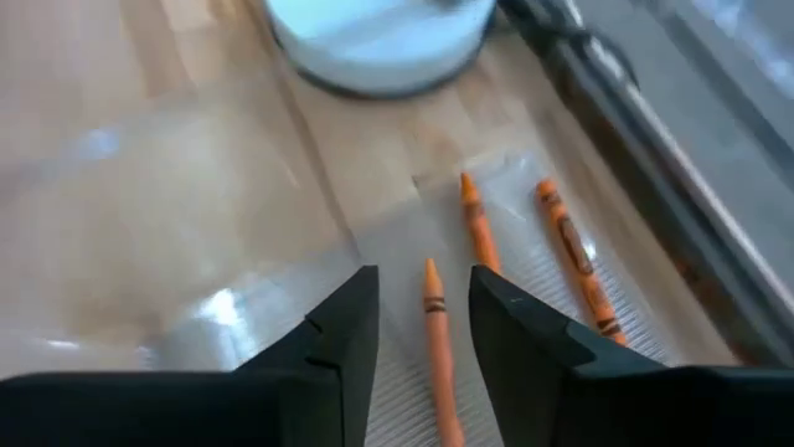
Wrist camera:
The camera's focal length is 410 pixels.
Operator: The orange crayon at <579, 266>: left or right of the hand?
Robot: right
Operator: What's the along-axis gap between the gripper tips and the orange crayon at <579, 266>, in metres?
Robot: 0.068 metres
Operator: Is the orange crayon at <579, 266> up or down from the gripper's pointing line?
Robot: down
